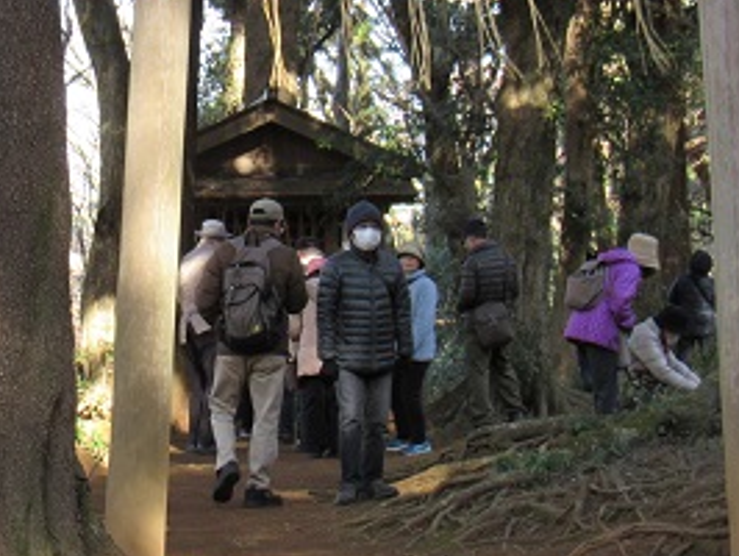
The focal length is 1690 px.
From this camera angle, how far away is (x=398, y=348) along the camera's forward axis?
11.5 metres

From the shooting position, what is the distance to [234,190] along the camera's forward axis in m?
17.7

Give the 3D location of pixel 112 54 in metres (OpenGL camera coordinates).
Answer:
(-2.72, 2.37, -17.76)

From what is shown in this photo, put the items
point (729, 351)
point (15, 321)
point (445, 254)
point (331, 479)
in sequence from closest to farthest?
point (15, 321) < point (729, 351) < point (331, 479) < point (445, 254)

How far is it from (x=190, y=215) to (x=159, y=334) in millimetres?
9371

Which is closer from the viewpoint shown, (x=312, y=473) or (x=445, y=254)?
(x=312, y=473)

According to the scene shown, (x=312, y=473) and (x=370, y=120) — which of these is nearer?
(x=312, y=473)

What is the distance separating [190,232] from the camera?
1676 centimetres

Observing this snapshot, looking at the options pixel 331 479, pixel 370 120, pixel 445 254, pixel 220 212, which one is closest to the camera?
pixel 331 479

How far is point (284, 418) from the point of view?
57.9ft

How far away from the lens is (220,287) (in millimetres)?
12748

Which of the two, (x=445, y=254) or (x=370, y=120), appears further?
(x=370, y=120)

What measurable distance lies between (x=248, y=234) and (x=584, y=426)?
2.63 m

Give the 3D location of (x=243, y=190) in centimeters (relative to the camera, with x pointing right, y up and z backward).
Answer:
(-132, 92, -1769)

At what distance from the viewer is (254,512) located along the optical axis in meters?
11.4

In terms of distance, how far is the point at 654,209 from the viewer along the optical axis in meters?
21.8

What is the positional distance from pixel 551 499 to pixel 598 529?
593 millimetres

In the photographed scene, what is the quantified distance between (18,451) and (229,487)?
6.47m

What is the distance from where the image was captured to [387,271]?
36.7ft

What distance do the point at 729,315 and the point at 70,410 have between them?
3.54m

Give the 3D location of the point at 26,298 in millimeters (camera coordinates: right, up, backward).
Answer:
(-1137, -70, -5548)

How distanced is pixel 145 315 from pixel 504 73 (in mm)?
10414

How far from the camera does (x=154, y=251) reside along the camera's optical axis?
24.0ft
